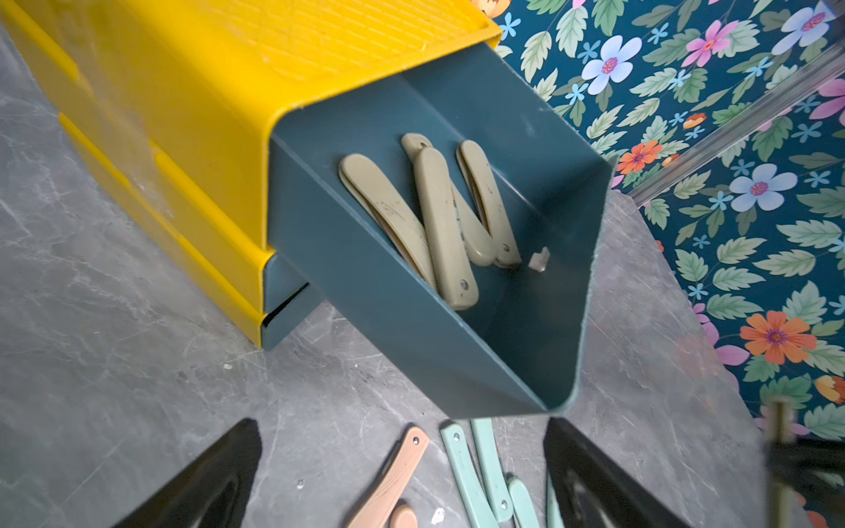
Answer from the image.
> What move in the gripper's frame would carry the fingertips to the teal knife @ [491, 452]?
right: 8.1 centimetres, down: 19.3 centimetres, forward: 11.7 centimetres
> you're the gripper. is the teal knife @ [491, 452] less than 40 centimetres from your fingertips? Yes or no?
yes
